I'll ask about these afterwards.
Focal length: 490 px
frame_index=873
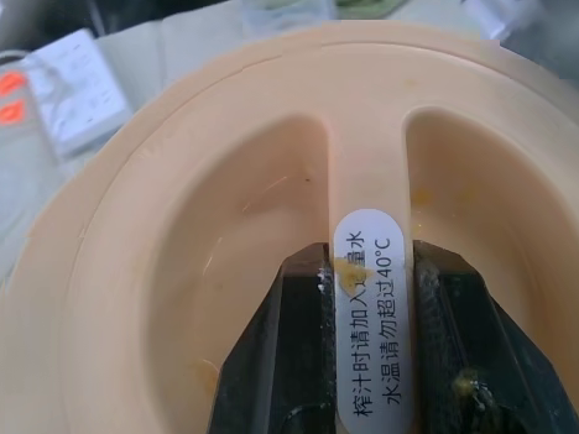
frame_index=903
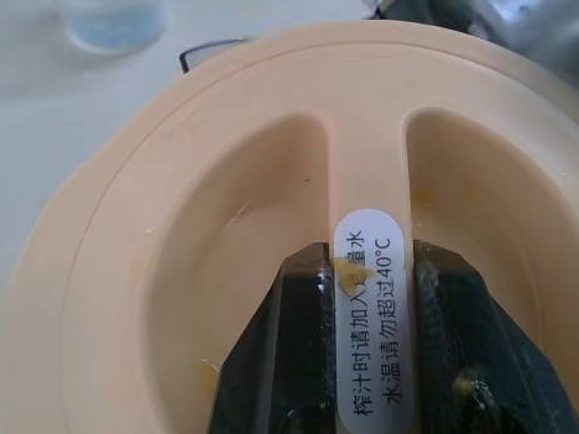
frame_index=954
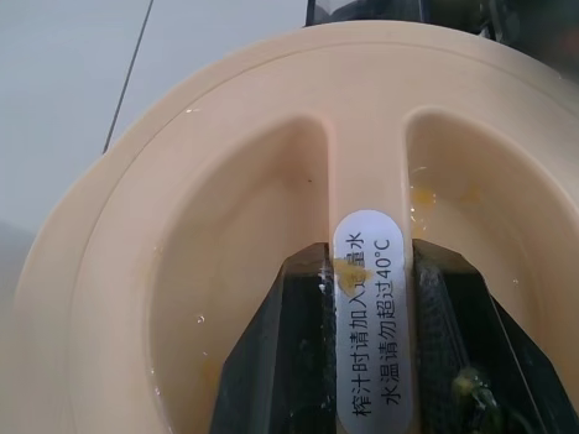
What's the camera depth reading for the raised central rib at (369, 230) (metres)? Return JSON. {"value_m": 0.091}
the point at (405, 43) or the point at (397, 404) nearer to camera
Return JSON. {"value": "point at (397, 404)"}
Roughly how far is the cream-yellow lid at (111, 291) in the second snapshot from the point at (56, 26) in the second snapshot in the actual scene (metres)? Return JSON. {"value_m": 0.384}
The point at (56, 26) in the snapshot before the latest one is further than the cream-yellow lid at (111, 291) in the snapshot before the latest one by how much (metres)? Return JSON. {"value_m": 0.309}
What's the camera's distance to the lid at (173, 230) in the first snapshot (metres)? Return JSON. {"value_m": 0.106}
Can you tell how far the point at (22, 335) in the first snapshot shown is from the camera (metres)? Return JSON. {"value_m": 0.097}
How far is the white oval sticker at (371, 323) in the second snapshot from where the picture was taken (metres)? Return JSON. {"value_m": 0.078}
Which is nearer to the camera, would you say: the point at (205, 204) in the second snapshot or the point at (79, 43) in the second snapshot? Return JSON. {"value": "point at (205, 204) in the second snapshot"}
